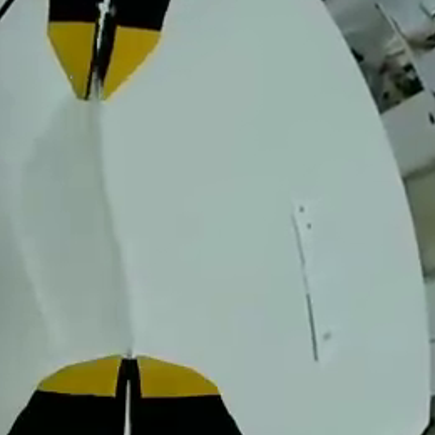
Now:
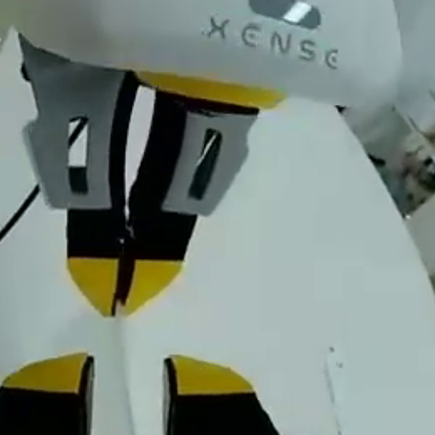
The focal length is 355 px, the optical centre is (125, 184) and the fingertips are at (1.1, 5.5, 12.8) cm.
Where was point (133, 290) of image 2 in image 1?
[112, 62]
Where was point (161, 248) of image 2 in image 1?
[139, 19]
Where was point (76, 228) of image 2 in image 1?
out of view
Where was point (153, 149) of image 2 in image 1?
out of view
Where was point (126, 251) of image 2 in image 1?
[105, 23]
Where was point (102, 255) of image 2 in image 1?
[82, 19]
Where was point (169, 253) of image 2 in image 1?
[147, 23]
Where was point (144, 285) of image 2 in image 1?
[122, 58]
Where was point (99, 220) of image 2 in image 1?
out of view
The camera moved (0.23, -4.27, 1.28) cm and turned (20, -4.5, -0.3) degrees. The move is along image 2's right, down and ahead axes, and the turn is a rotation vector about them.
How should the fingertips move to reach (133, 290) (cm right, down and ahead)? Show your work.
Same point in image 1: (112, 62)
Lens distortion: too large to triangulate
Estimated depth ≈ 15.2 cm
Right of the camera ≈ 0.3 cm
Down from the camera ≈ 4.7 cm
From the fingertips = (right, down, depth) − fingertips = (0.3, 4.7, 15.2) − (1.1, 5.5, 12.8) = (-0.8, -0.8, 2.4) cm
Is that point where the fingertips would close? no
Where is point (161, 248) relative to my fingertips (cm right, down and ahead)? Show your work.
Same point in image 1: (139, 19)
Lens distortion: too large to triangulate
Estimated depth ≈ 14.3 cm
Right of the camera = (x − centre x) × depth / focal length = (161 − 125) × 14.3 / 355 = 1.5 cm
Down from the camera = (y − centre y) × depth / focal length = (248 − 184) × 14.3 / 355 = 2.6 cm
From the fingertips = (right, down, depth) − fingertips = (1.5, 2.6, 14.3) − (1.1, 5.5, 12.8) = (0.4, -2.9, 1.5) cm
Is that point where the fingertips would close? no
